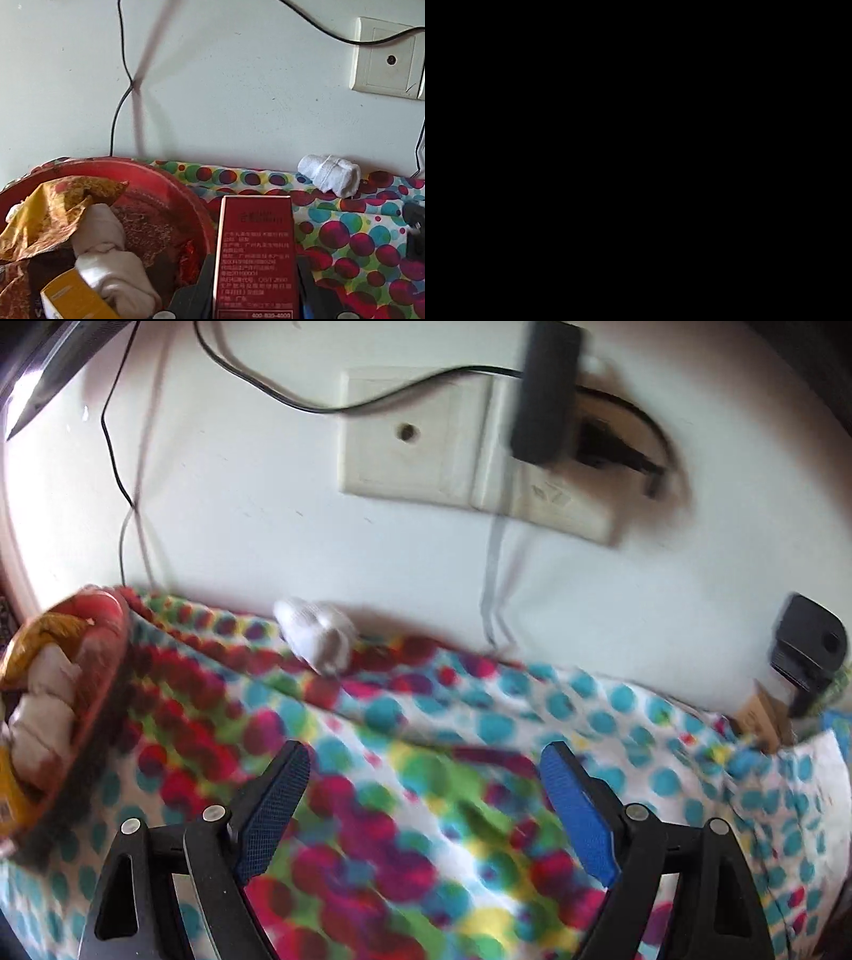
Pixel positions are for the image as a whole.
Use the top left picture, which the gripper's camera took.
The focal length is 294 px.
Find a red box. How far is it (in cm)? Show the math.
Location: (254, 276)
Edge pixels: (213, 278), (298, 278)
Span in pixels = 298 - 213 = 85 px
True span: about 2.8 cm
Distance from the camera = focal length * true span / span in pixels = 294 * 2.8 / 85 = 9.7 cm
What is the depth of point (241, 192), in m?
0.341
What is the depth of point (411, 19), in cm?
25.0
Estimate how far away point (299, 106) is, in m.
0.331
